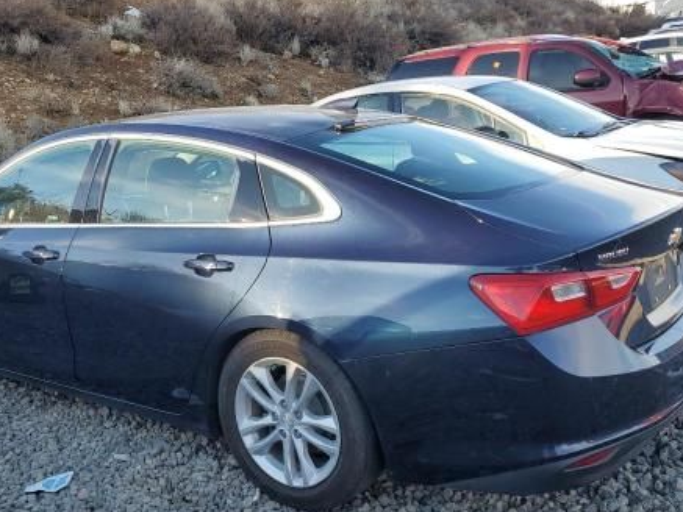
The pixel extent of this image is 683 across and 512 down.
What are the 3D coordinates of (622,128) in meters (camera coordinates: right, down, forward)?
(2.28, -1.03, 6.83)

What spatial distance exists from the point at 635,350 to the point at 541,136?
3.67 m

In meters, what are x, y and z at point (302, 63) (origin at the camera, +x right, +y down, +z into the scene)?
(-0.84, -4.07, 17.39)

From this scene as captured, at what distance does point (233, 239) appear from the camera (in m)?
3.35

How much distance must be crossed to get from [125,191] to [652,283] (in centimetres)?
234

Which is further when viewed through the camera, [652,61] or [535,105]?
[652,61]

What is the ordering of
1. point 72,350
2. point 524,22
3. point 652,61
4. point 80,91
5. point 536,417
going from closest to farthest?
point 536,417
point 72,350
point 652,61
point 80,91
point 524,22

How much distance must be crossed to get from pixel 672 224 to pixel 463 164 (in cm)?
87

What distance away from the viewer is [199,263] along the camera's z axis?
3.38 meters

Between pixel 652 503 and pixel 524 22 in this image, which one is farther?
pixel 524 22

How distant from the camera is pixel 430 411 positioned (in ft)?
9.44

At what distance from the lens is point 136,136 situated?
3891 mm

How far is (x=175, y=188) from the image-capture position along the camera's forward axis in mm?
3708

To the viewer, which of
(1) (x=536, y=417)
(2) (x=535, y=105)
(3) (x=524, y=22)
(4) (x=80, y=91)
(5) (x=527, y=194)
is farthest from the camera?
(3) (x=524, y=22)

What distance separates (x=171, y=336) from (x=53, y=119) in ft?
27.9

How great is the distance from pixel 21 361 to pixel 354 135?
6.90 feet

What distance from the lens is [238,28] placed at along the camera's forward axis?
17446mm

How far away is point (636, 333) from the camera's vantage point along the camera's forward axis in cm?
296

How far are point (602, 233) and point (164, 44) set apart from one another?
1318 centimetres

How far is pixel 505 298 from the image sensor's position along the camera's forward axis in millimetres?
2763

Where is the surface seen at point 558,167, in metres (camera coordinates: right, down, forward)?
(0.98, -0.40, 3.80)

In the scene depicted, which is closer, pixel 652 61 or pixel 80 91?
pixel 652 61

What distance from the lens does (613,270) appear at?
2891 millimetres
